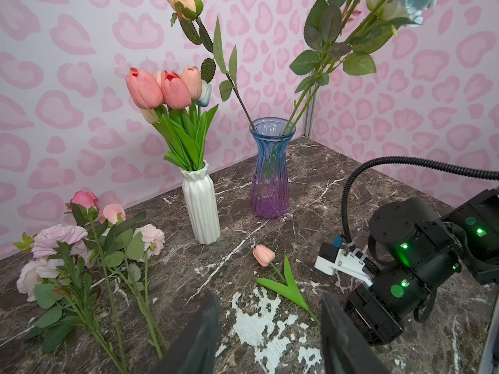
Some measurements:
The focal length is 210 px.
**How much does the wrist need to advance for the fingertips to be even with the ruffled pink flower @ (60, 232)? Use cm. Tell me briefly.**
22.5 centimetres or so.

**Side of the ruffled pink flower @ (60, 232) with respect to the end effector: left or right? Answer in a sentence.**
For the ruffled pink flower @ (60, 232), it's left.

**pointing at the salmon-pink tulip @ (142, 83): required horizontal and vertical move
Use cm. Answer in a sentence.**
I'd say 15.4 centimetres to the left and 7.7 centimetres up.

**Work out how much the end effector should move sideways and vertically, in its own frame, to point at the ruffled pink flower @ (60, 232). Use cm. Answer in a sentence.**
To line the gripper up with the ruffled pink flower @ (60, 232) in its own frame, it should move 35.7 centimetres to the left and 14.1 centimetres down.

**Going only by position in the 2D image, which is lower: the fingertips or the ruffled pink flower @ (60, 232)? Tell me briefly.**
In the 2D image, the fingertips appear lower than the ruffled pink flower @ (60, 232).

